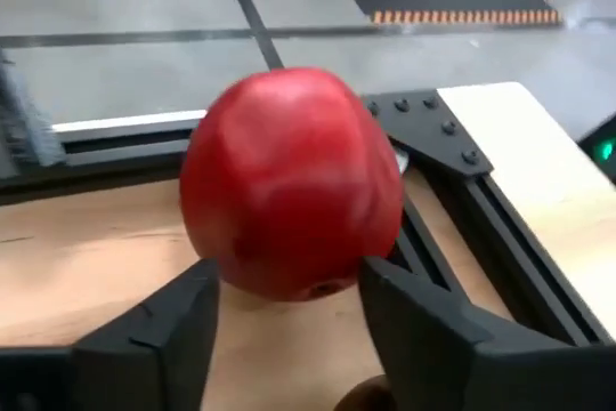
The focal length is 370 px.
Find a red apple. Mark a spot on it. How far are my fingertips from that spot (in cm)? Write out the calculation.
Where the fingertips would meet: at (296, 268), depth ≈ 10.9 cm
Red apple: at (292, 186), depth ≈ 9.7 cm
Forward = object depth - fingertip depth = 9.7 - 10.9 = -1.2 cm
Right of the fingertips ≈ -0.2 cm
Down from the fingertips ≈ -2.3 cm
Straight-line distance = √(forward² + right² + down²) = √((-1.2)² + (-0.2)² + (-2.3)²) = 2.6 cm
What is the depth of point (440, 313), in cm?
6.9
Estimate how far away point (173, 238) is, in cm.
16.6
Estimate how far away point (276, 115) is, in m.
0.102
